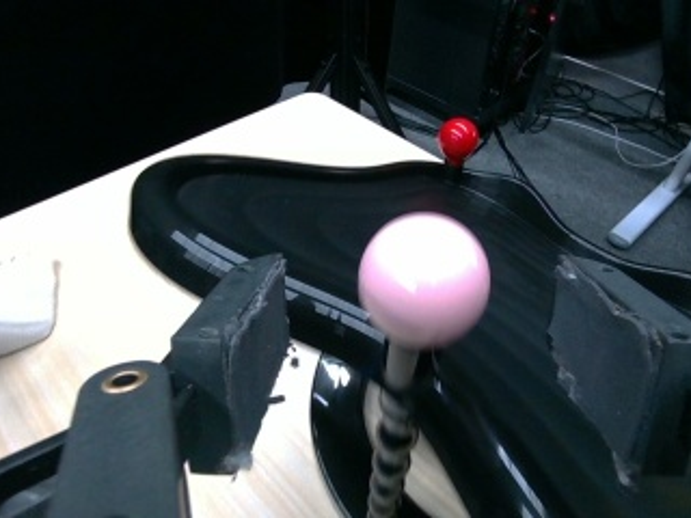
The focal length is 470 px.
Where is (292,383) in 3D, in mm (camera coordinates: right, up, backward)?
(-40, -97, -371)

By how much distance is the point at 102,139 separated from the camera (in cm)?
123.5

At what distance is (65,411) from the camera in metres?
0.359

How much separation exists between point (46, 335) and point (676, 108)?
6.904 feet

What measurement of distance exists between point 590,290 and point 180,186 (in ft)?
0.551

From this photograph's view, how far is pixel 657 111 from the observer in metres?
1.822

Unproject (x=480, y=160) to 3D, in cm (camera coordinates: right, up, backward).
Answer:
(48.4, 35.0, -164.1)

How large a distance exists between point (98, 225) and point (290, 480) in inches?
13.09

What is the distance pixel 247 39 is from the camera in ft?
4.740

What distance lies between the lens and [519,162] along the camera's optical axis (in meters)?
1.634

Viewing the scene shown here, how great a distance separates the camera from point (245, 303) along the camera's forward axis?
82 mm

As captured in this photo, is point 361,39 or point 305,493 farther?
point 361,39

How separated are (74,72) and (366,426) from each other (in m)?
1.128

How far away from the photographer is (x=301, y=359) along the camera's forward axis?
384mm

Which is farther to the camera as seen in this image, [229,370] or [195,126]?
[195,126]

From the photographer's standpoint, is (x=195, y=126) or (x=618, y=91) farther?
(x=618, y=91)

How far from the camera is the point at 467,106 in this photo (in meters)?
1.657
